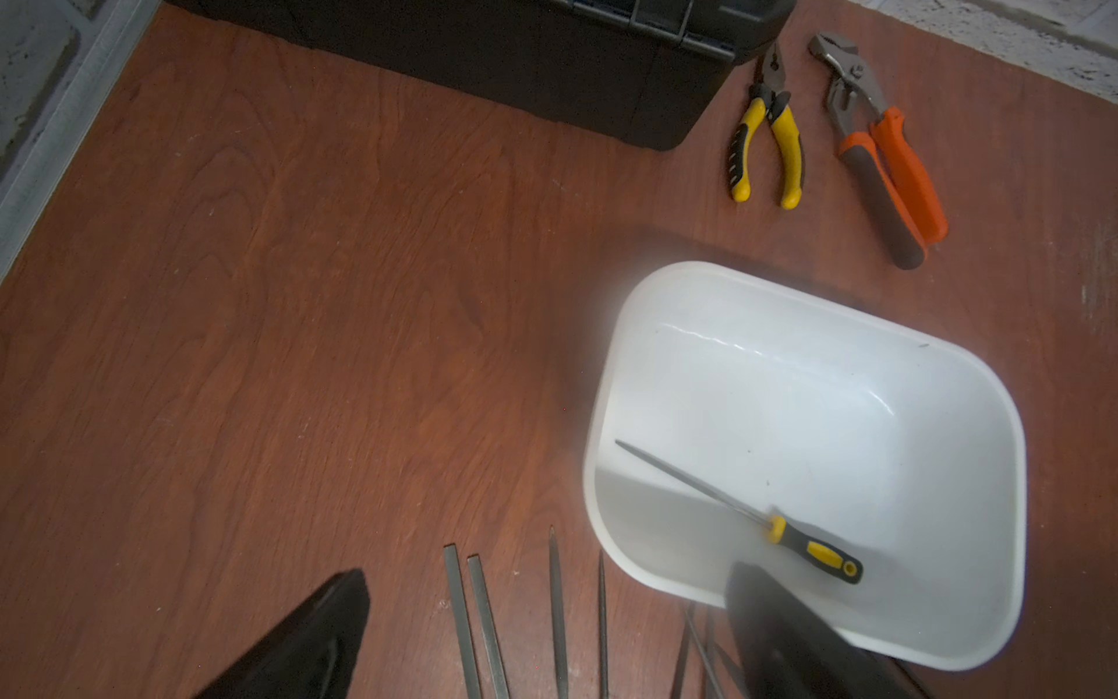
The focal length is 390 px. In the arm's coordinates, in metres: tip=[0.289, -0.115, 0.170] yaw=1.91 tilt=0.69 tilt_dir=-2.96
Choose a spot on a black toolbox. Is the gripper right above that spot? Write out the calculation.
Black toolbox: at (623, 69)
Going straight down, the gripper lands at: (517, 499)
Offset right in the picture ≈ 0.058 m
Offset up in the picture ≈ 0.242 m
Picture right, in the arm's axes = (cos(yaw), sin(yaw)) = (cos(1.91), sin(1.91)) = (-0.333, 0.943)
Picture up, in the arm's axes = (-sin(yaw), cos(yaw)) = (-0.943, -0.333)
Move = offset right × picture right + offset up × picture up = 0.058 × (-0.333, 0.943) + 0.242 × (-0.943, -0.333) = (-0.248, -0.026) m
New position = tip + move = (0.289, -0.115) + (-0.248, -0.026) = (0.041, -0.141) m
Length of the move = √((-0.248)² + (-0.026)²) = 0.249 m
Lined up (within 0.02 m)? 0.249 ≥ 0.02, so no
